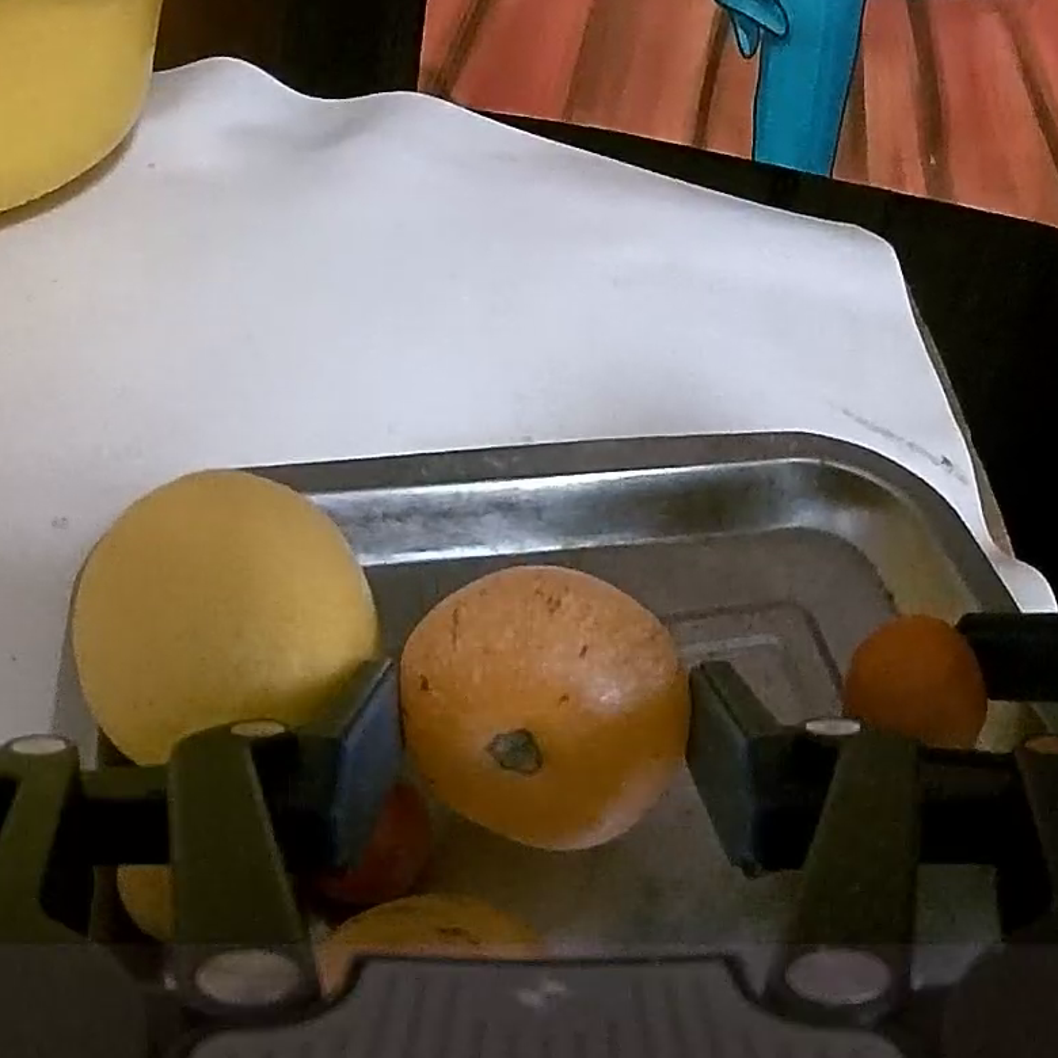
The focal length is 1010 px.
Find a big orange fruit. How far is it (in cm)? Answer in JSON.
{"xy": [545, 710], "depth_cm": 14.3}
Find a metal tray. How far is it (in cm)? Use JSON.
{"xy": [772, 551], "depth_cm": 24.0}
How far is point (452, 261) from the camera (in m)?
0.348
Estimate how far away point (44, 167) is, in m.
0.308
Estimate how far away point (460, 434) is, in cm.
27.7
